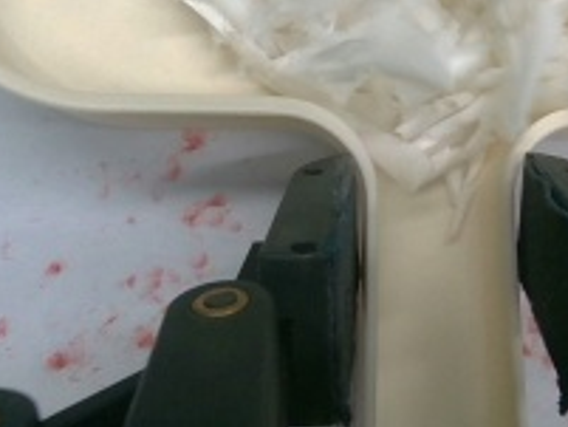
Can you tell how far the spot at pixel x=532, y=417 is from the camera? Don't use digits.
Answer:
one hundred ten millimetres
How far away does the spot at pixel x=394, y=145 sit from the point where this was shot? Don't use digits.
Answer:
ninety-five millimetres
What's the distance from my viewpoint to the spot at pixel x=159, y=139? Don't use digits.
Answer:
one hundred twenty-six millimetres
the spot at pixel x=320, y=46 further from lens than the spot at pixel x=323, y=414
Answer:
yes
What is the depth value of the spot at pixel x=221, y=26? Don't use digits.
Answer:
one hundred five millimetres
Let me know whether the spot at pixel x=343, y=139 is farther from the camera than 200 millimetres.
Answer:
no
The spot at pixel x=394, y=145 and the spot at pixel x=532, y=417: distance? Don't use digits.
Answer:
sixty millimetres
